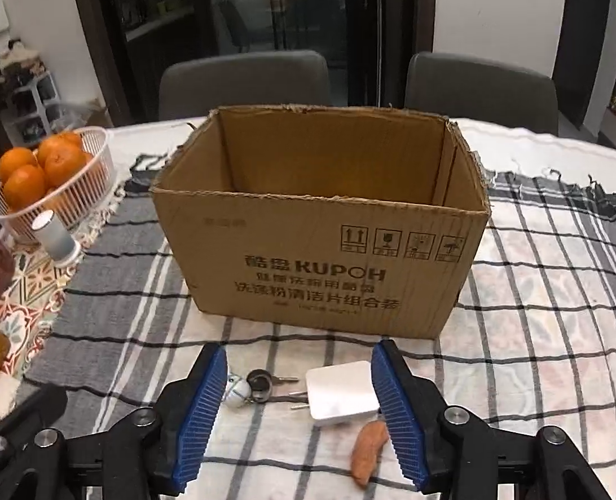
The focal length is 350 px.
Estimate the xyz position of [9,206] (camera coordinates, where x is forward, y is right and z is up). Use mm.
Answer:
(371, -439, 69)

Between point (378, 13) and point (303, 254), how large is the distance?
1438 mm

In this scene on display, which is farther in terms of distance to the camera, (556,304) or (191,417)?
(556,304)

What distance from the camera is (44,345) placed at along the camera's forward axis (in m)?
0.304

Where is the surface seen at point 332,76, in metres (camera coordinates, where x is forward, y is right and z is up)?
(1.482, 0.118, 0.812)

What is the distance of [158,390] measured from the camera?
0.918 ft

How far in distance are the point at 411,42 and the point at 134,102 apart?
1.468 metres

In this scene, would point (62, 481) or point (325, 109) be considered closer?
point (62, 481)

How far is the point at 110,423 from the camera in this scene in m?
0.250

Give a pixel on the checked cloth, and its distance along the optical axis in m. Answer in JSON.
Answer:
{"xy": [545, 323], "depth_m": 0.301}

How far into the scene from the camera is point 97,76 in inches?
54.05

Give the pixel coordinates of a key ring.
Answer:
[262, 384]

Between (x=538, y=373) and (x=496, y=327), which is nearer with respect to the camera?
(x=538, y=373)

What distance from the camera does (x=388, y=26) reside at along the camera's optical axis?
1.273 m

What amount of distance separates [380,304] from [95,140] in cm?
58.6

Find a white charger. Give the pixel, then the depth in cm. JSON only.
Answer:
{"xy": [342, 398], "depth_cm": 25.1}

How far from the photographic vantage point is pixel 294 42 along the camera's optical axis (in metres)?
1.370

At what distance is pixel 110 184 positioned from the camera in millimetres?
515

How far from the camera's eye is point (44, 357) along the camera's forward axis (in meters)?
0.292

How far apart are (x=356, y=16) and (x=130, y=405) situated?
1.533 m
